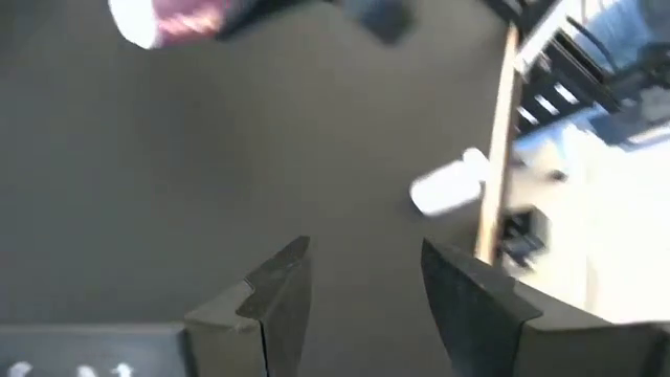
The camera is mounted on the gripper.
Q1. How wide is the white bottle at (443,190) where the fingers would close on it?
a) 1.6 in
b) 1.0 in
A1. a

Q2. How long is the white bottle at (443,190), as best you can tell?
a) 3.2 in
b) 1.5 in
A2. a

